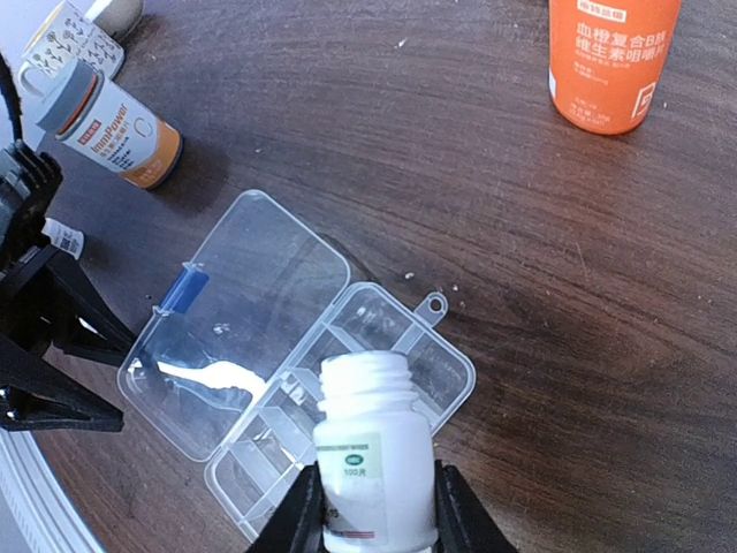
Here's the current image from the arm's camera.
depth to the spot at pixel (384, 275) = 18 cm
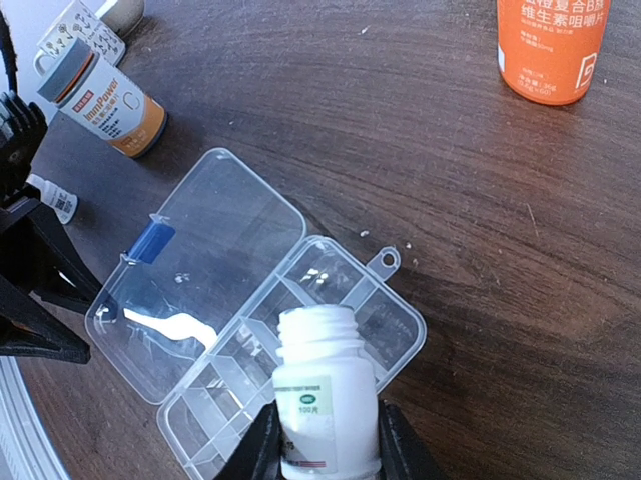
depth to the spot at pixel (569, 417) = 9 cm
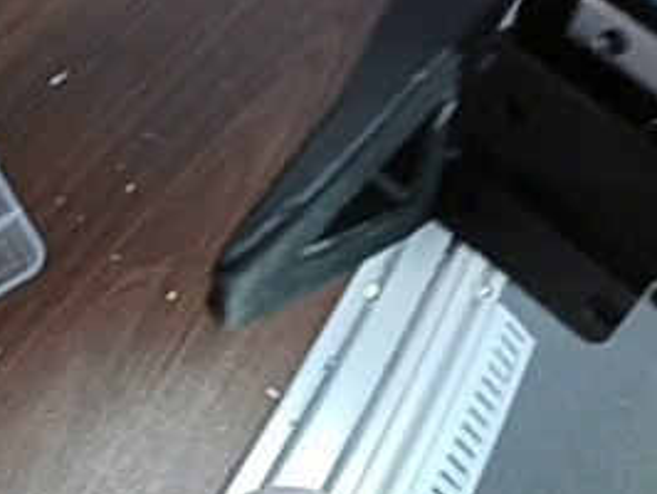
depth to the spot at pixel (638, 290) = 17 cm
